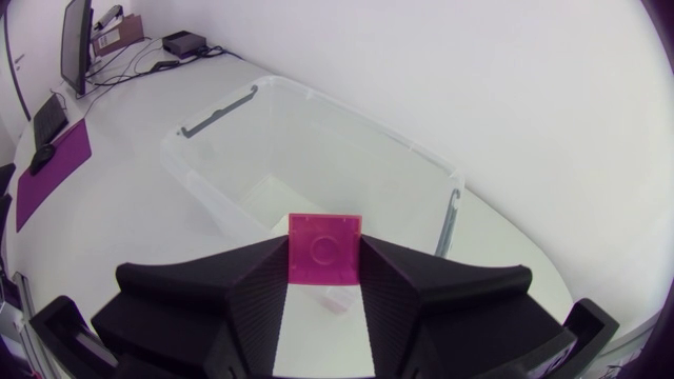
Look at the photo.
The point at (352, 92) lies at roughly 0.559 m from the camera.
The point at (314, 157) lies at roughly 0.338 m from the camera.
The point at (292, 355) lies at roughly 0.237 m from the camera.
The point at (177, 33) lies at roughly 0.763 m from the camera.
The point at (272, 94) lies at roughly 0.311 m from the camera.
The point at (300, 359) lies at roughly 0.235 m from the camera.
